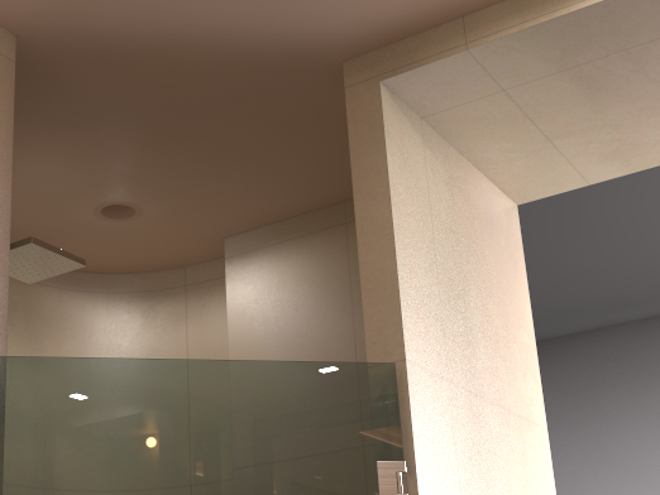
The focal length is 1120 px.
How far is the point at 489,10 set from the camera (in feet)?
7.66

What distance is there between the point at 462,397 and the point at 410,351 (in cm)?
24

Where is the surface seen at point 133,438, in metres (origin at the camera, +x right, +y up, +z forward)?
(-1.00, -0.97, 5.61)

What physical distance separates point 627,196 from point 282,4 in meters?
1.75

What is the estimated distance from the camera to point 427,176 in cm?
253

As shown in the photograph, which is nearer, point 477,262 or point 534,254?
point 477,262

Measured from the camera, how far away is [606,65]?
243 cm

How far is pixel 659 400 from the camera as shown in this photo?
4.68 meters

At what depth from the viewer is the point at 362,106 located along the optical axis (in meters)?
2.42

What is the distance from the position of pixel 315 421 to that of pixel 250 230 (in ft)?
8.71

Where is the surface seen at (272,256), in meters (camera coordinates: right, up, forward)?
(-0.17, -0.03, 3.23)

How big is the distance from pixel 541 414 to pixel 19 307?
156 centimetres

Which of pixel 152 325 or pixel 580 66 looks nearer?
pixel 580 66

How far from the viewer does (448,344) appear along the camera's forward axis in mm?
2396

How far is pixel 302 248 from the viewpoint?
125 inches

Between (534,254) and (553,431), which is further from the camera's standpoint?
(553,431)

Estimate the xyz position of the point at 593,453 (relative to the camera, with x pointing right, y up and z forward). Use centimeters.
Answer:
(110, -87, 475)

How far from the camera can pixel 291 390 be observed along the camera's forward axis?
583 centimetres

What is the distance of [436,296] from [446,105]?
0.44m

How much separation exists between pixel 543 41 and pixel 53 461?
12.5 ft

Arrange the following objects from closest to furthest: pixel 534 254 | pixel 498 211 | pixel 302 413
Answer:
pixel 498 211 < pixel 534 254 < pixel 302 413

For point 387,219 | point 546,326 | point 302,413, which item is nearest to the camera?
point 387,219

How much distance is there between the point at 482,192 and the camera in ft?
9.32
